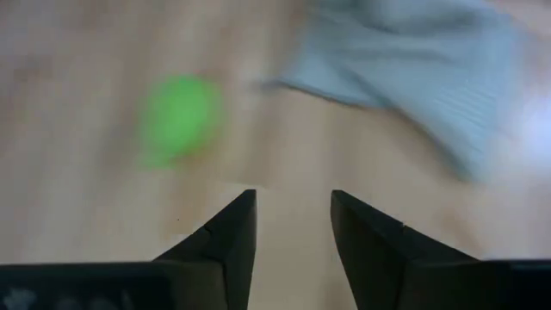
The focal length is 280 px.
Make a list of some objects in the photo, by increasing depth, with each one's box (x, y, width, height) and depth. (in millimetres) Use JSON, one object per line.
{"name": "green ball", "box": [143, 76, 77, 90], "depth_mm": 211}
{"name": "light blue cloth", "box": [282, 0, 241, 180], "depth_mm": 251}

